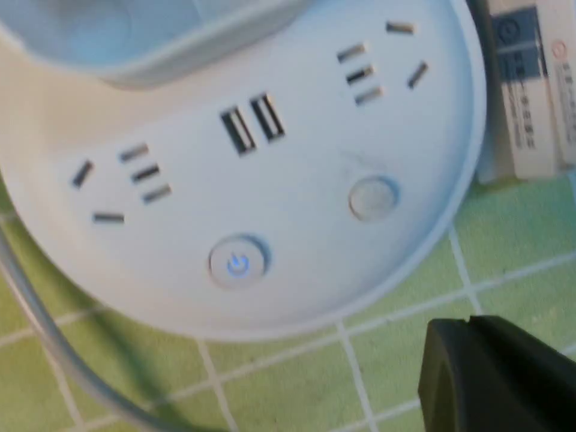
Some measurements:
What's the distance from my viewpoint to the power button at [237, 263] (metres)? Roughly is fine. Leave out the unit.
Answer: 0.16
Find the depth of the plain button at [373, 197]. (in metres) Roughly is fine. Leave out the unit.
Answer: 0.16
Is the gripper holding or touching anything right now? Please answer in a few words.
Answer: No, nothing.
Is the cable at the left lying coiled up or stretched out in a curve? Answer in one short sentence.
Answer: It is stretched out in a gentle curve.
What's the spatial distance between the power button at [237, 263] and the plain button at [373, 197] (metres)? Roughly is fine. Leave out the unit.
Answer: 0.05
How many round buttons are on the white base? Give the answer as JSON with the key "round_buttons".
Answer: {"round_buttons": 2}
